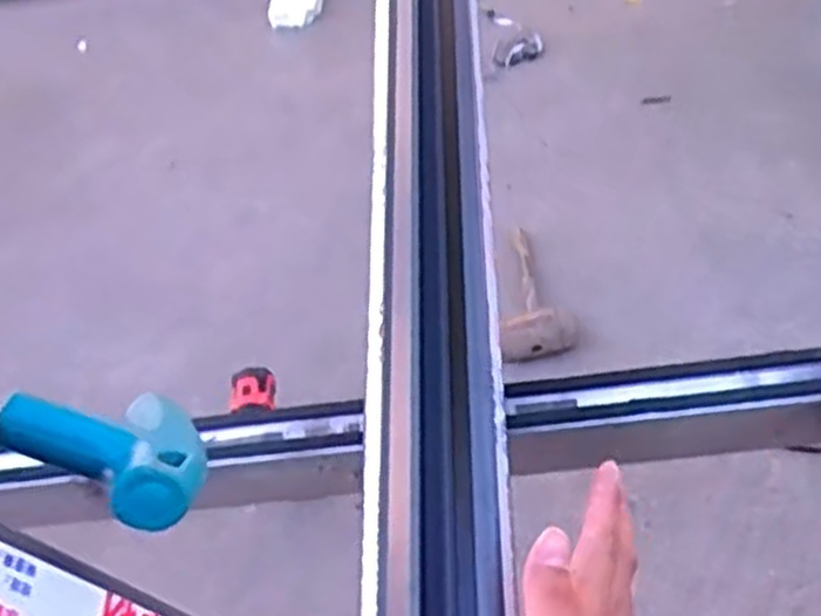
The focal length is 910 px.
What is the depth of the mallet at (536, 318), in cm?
167.0
